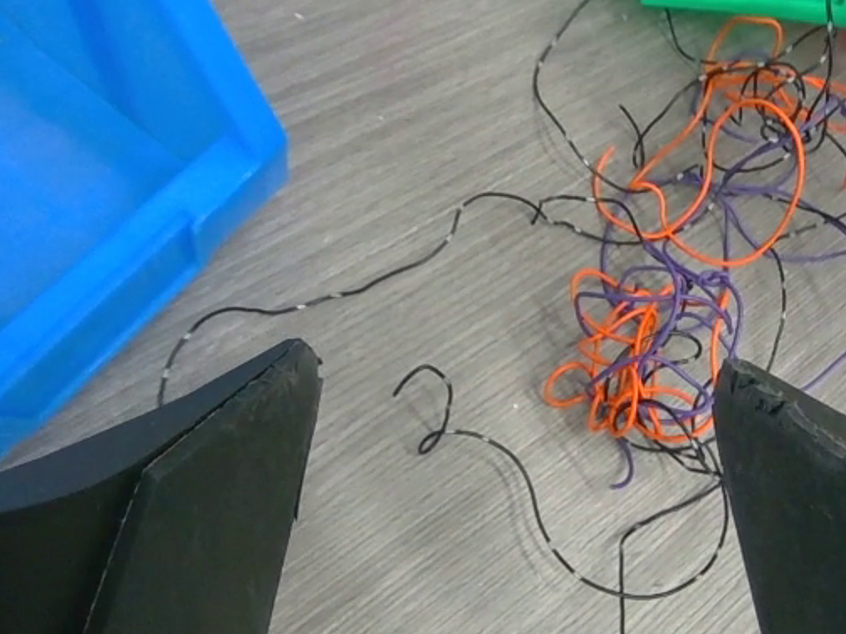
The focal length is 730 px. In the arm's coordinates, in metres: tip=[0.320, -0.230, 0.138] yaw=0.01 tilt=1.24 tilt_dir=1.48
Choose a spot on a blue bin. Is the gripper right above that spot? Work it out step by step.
Blue bin: at (52, 135)
Where the gripper would land: (424, 452)
Error right in the image ≈ -0.140 m
Error up in the image ≈ 0.105 m
Image right, in the arm's axes = (cos(yaw), sin(yaw)) = (cos(0.01), sin(0.01)) = (1.000, 0.010)
Image up, in the arm's axes = (-sin(yaw), cos(yaw)) = (-0.010, 1.000)
Move = error right × image right + error up × image up = -0.140 × (1.000, 0.010) + 0.105 × (-0.010, 1.000) = (-0.141, 0.104) m
Goal = tip + move = (0.320, -0.230) + (-0.141, 0.104) = (0.179, -0.126) m
Distance to move = √((-0.141)² + 0.104²) = 0.175 m
Lined up (within 0.02 m)? 0.175 ≥ 0.02, so no
